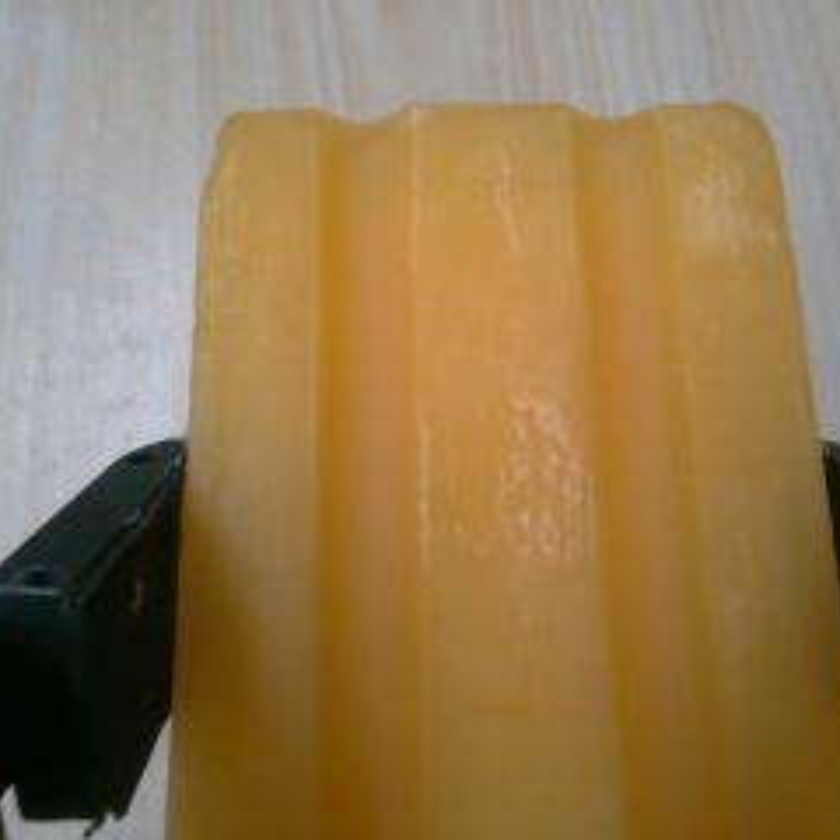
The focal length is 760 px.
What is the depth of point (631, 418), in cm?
7.9
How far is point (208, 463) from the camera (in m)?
0.079
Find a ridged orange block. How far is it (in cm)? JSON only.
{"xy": [516, 642], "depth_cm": 7.2}
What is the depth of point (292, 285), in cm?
8.3
